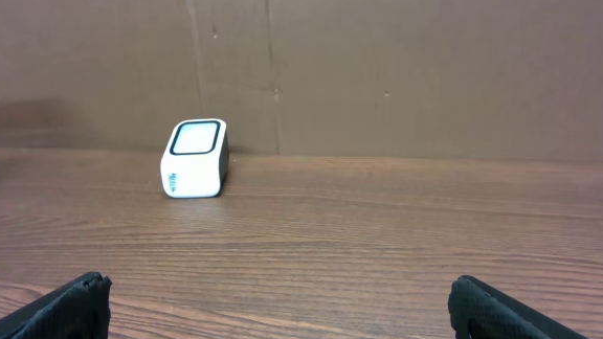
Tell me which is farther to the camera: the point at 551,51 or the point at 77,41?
the point at 77,41

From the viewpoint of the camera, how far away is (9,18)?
0.643 metres

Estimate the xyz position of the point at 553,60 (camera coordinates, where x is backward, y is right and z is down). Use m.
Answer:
(-0.512, 0.372, -0.162)

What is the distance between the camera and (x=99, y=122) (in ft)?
2.323

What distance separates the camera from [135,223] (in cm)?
46.0

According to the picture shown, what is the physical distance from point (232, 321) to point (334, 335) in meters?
0.093

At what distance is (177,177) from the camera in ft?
1.637

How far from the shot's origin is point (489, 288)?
8.5cm

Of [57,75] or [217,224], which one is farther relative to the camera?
[57,75]

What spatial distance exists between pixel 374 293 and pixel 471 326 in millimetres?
261

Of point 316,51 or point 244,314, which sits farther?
point 316,51

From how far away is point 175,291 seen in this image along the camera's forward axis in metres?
0.345

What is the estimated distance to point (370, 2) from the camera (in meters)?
0.522

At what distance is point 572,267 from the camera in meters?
0.356

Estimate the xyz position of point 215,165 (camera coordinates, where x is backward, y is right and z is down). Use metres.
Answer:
(-0.495, -0.128, -0.005)

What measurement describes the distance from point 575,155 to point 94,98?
2.933 feet

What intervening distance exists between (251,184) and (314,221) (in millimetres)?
146

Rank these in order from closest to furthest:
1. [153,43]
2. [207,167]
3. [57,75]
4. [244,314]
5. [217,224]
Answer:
[244,314]
[217,224]
[207,167]
[153,43]
[57,75]

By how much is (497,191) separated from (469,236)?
131 millimetres

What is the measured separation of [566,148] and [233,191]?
54.2cm

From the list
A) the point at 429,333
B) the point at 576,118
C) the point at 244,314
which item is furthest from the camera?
the point at 576,118

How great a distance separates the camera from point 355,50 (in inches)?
21.86

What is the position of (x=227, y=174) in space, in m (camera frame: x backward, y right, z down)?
(-0.589, -0.130, 0.008)
